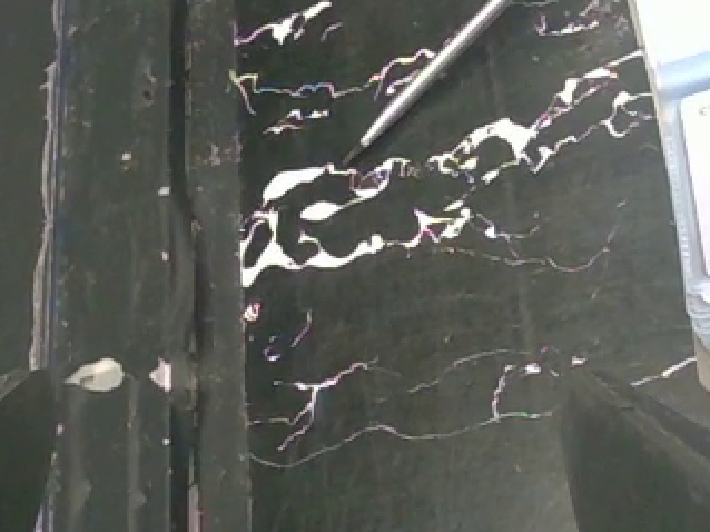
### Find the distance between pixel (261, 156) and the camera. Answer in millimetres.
Looks like 354 millimetres.

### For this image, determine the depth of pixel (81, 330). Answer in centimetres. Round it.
Somewhere near 39 centimetres.

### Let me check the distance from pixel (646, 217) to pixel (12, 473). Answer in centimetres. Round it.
I'd say 20 centimetres.

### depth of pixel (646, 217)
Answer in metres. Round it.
0.27 metres or so.

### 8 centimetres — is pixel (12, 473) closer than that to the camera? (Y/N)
N

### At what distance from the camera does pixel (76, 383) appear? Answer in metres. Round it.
Looks like 0.38 metres.

